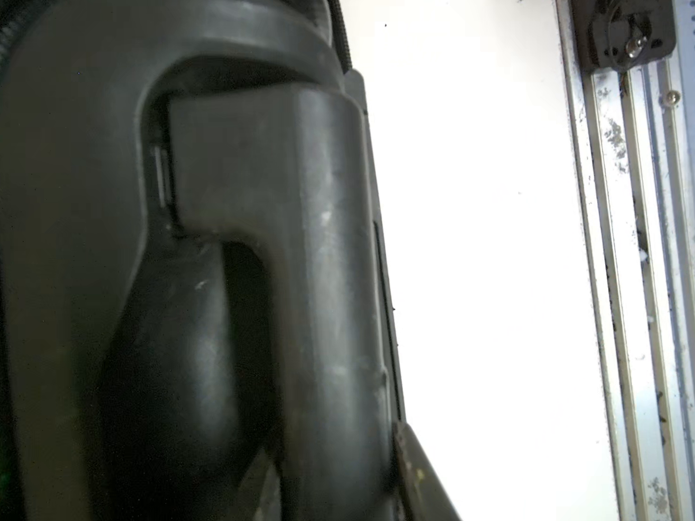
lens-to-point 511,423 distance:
27.5 cm
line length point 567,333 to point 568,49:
21.8 cm
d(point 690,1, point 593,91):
9.8 cm
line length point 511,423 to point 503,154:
21.3 cm
